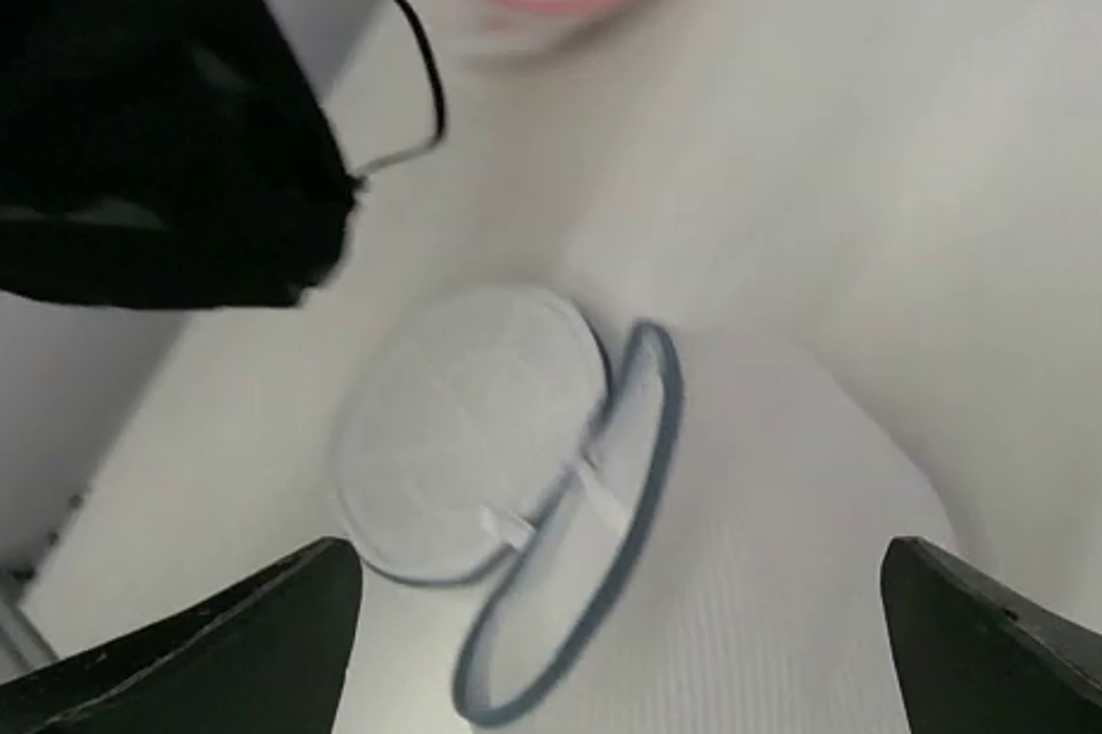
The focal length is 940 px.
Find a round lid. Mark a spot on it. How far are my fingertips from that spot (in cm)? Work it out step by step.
Where the fingertips would meet: pixel (618, 557), depth ≈ 14.9 cm
Round lid: pixel (463, 427), depth ≈ 48.5 cm
Forward = object depth - fingertip depth = 48.5 - 14.9 = 33.6 cm
Right of the fingertips ≈ -8.8 cm
Down from the fingertips ≈ -2.1 cm
Distance = sqrt(forward^2 + right^2 + down^2) = sqrt(33.6^2 + (-8.8)^2 + (-2.1)^2) = 34.8 cm
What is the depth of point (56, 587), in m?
0.613
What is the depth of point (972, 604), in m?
0.113
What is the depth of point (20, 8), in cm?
18.9
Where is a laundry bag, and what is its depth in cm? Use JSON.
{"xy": [676, 658], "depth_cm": 26.9}
